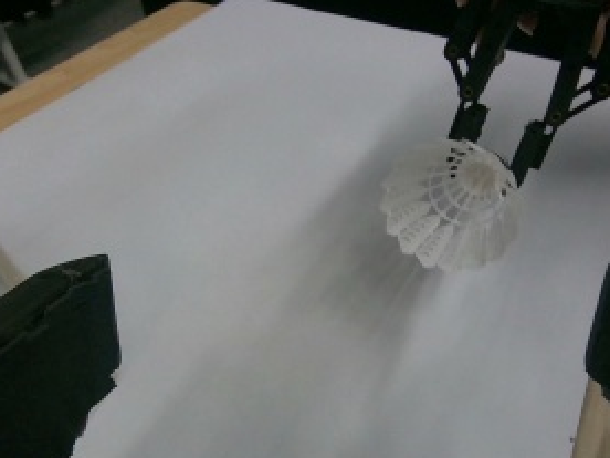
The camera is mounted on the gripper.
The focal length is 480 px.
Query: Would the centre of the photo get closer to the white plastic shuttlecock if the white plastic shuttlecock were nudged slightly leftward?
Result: yes
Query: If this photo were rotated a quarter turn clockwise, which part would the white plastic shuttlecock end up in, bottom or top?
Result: bottom
